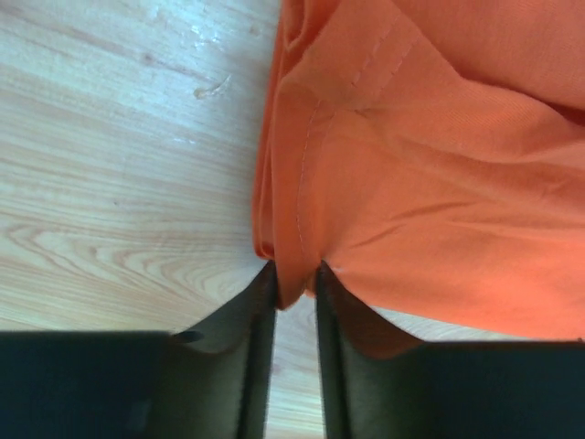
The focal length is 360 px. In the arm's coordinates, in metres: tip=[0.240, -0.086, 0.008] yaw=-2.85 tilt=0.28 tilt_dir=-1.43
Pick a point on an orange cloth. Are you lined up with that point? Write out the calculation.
Orange cloth: pixel (421, 155)
Spot straight below the gripper: (296, 271)
Offset right in the image ≈ 0.040 m
Offset up in the image ≈ 0.054 m
Image right, in the arm's axes = (cos(yaw), sin(yaw)) = (cos(-2.85), sin(-2.85)) = (-0.958, -0.287)
Image up, in the arm's axes = (-sin(yaw), cos(yaw)) = (0.287, -0.958)
Move = offset right × image right + offset up × image up = 0.040 × (-0.958, -0.287) + 0.054 × (0.287, -0.958) = (-0.023, -0.063) m
New position = tip + move = (0.240, -0.086) + (-0.023, -0.063) = (0.217, -0.149) m
Length of the move = √((-0.023)² + (-0.063)²) = 0.067 m
Lined up (within 0.02 m)? 0.067 ≥ 0.02, so no
